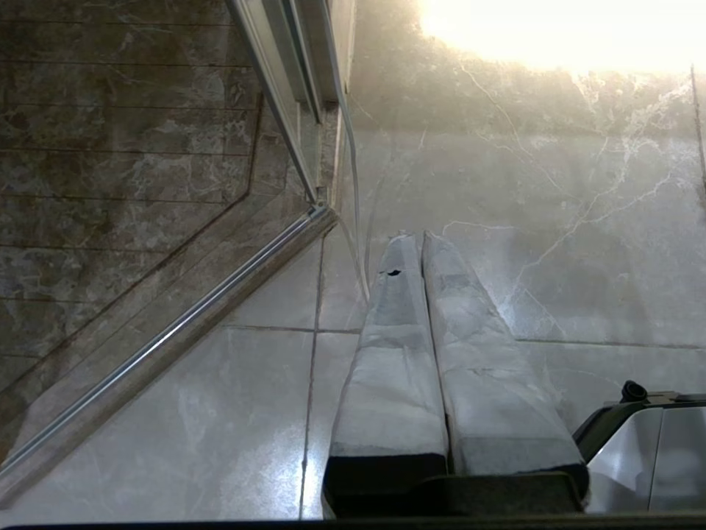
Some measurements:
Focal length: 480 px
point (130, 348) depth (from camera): 65.9 centimetres
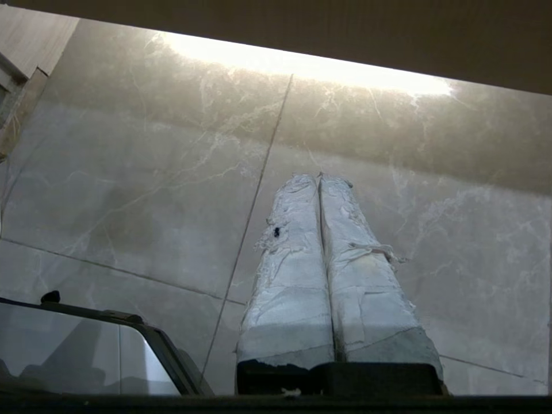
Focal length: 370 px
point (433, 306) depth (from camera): 64.4 centimetres
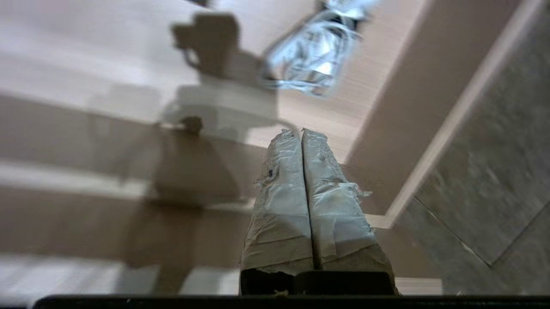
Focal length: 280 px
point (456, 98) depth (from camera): 26.8 centimetres
